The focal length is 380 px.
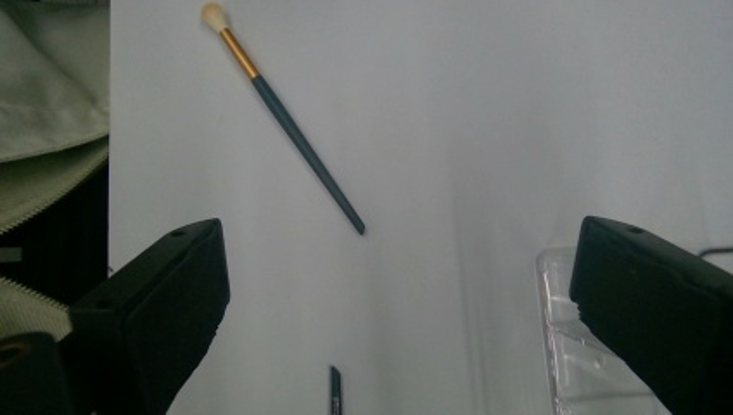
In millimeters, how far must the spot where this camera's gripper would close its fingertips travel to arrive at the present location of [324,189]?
111

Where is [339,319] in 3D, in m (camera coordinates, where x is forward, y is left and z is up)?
(0.210, 0.015, -0.062)

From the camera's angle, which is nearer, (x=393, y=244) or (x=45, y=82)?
(x=393, y=244)

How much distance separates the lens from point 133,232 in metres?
0.211

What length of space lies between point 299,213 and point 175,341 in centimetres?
15.2

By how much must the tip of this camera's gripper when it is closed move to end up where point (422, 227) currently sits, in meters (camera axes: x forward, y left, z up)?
(0.105, -0.024, -0.005)

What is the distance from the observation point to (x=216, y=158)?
0.217 meters

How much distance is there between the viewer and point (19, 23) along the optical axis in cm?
30.7

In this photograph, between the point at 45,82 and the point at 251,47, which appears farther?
the point at 45,82

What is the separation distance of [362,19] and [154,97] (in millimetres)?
132

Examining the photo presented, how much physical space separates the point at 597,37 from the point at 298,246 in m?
0.224

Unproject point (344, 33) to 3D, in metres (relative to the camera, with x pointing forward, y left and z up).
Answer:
(0.227, 0.013, 0.105)

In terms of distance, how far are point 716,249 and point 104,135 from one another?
15.29 inches

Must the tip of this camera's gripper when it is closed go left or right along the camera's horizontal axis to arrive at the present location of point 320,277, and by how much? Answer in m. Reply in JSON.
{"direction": "left", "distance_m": 0.034}

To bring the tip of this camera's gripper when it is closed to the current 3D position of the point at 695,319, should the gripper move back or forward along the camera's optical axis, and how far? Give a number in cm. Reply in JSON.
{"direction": "back", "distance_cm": 5.3}

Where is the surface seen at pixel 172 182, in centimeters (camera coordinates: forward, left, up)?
(21.5, 11.1, 1.4)

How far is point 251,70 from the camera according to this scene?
215 millimetres

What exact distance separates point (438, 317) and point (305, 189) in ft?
0.345

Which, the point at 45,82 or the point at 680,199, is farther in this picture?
the point at 45,82

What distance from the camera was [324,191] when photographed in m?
0.217

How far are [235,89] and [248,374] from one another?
163mm

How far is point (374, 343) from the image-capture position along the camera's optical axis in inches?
8.25

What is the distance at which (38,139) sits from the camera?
0.222 metres

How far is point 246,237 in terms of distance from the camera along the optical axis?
213mm

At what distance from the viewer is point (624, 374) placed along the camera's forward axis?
0.682ft
